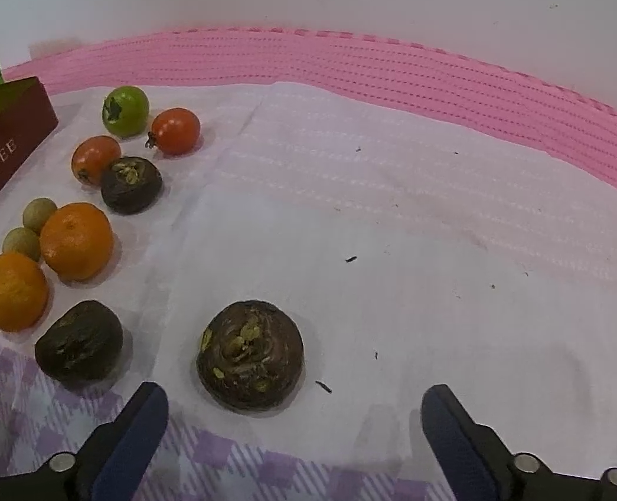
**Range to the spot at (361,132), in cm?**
23.8

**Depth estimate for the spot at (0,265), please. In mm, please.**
129

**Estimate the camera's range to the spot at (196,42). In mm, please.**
346

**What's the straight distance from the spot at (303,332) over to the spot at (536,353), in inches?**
4.6

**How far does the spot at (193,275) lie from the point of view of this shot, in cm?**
16.3

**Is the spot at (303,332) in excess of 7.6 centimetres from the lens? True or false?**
True

